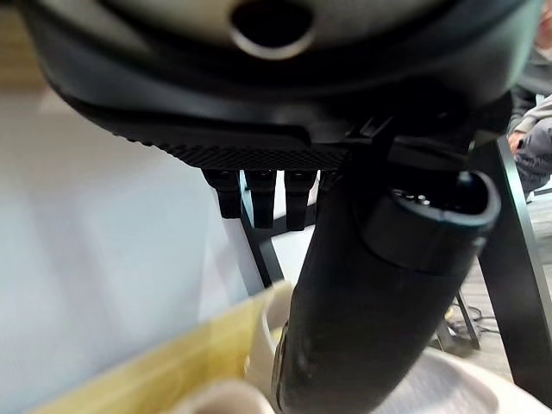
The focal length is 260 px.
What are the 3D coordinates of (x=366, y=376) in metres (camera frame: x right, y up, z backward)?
(0.023, -0.048, -0.079)

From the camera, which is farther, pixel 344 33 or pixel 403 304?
pixel 403 304

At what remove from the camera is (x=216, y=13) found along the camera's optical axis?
0.040m

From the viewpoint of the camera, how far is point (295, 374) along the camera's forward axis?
0.091 metres

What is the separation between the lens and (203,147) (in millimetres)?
66

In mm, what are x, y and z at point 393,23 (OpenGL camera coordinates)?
(16, 30, -41)

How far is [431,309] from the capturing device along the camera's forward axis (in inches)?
2.49

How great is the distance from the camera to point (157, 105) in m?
0.051

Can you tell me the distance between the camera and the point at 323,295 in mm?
70

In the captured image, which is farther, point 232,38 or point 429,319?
point 429,319

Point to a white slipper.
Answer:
(484,388)

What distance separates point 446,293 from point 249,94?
0.061 m

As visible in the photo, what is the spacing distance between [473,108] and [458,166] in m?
0.011

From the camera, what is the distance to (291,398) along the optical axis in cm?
9.9

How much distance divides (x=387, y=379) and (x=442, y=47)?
0.280ft

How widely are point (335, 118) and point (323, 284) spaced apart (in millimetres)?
41

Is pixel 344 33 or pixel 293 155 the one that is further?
pixel 293 155

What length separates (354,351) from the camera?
7.4 centimetres
